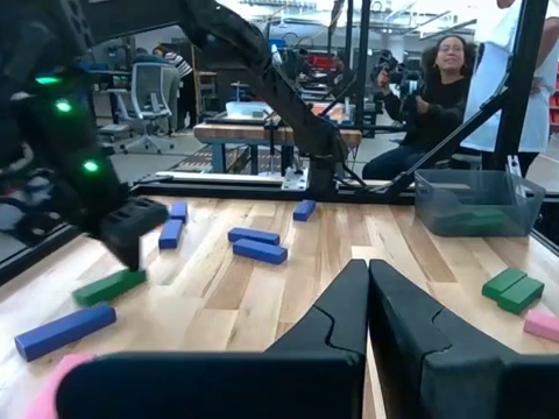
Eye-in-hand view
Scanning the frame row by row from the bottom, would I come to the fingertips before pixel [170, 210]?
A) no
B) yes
B
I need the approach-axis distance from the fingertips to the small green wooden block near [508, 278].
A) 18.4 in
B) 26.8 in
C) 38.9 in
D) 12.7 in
D
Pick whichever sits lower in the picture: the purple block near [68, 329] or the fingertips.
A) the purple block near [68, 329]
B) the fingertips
A
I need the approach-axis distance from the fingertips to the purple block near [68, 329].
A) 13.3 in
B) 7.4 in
B
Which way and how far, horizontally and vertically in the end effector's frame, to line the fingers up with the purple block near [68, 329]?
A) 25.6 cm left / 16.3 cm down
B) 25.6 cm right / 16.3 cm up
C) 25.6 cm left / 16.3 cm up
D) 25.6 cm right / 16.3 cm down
A
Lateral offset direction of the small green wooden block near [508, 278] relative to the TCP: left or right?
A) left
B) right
B
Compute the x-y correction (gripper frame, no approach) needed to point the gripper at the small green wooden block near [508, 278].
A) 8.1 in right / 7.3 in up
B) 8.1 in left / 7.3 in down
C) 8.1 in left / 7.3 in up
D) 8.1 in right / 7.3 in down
D
